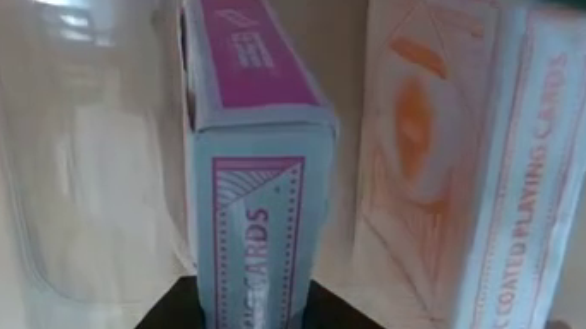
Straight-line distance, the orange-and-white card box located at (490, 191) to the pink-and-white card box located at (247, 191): 5 cm.
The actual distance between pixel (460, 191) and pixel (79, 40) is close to 10 cm.
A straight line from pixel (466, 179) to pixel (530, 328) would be 4 cm long.
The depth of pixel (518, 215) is 11 cm.
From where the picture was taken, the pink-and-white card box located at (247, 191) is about 8 cm away.
